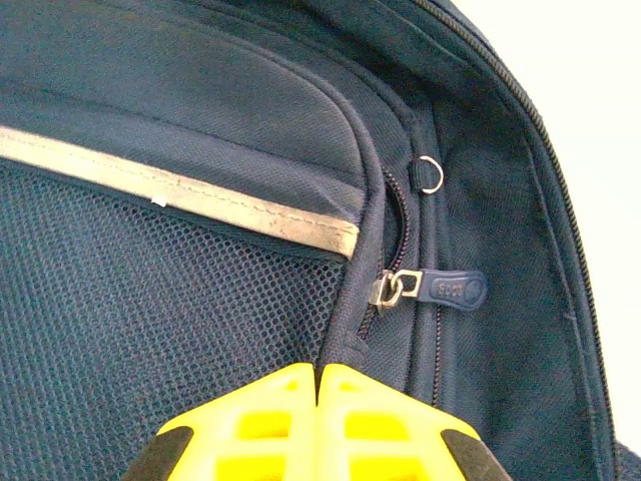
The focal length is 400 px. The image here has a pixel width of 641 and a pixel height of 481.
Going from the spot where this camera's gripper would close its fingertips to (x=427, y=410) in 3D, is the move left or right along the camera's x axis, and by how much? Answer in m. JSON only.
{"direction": "right", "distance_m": 0.020}

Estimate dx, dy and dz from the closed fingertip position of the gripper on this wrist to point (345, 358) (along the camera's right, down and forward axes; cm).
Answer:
(0.7, -0.6, 0.4)

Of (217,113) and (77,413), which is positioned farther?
(217,113)

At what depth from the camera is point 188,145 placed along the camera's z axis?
0.118 metres

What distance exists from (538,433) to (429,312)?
0.047 metres

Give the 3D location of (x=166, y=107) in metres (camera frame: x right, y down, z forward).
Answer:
(-0.047, -0.043, 0.124)

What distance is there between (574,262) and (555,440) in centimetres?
5.2

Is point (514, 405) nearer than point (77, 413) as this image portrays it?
No

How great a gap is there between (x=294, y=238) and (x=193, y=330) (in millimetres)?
37

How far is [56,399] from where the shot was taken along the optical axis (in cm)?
10.1

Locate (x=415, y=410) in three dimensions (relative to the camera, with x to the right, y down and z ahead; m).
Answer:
(0.018, 0.030, 0.070)

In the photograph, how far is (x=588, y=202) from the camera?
0.159 metres

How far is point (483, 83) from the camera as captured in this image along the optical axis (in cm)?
12.0

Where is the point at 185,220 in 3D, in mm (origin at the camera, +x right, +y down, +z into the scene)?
(-37, -7, 115)

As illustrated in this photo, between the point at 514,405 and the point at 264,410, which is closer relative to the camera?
the point at 264,410

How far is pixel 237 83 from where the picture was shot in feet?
0.407

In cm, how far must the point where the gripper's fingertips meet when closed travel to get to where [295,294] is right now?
2.5

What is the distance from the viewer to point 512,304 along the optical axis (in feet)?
0.407

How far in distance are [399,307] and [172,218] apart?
7.3 centimetres

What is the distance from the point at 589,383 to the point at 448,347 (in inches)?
1.52

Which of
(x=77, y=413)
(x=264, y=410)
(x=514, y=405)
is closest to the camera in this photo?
(x=264, y=410)

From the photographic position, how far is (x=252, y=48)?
12.8 cm

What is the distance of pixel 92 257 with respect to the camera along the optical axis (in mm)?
112

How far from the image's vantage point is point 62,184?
0.119 m

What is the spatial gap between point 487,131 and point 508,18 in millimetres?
105

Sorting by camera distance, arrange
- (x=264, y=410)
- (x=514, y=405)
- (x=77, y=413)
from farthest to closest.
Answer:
(x=514, y=405)
(x=77, y=413)
(x=264, y=410)

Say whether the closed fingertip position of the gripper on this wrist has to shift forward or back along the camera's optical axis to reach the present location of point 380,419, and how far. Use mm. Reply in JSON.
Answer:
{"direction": "back", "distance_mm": 22}
